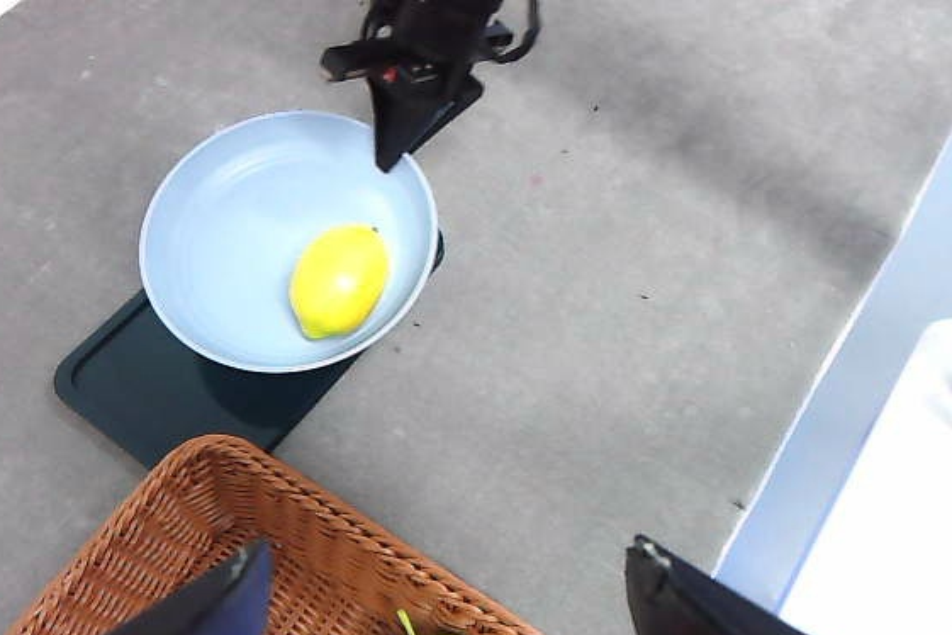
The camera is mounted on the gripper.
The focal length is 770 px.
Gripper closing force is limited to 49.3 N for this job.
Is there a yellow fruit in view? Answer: Yes, there is.
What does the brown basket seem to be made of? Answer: Woven wicker
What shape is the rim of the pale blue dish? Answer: The rim of the dish is round.
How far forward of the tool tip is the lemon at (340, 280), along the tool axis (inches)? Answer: About 15.8 in.
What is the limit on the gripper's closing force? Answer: 49.3 N
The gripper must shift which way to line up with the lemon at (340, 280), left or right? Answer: Left.
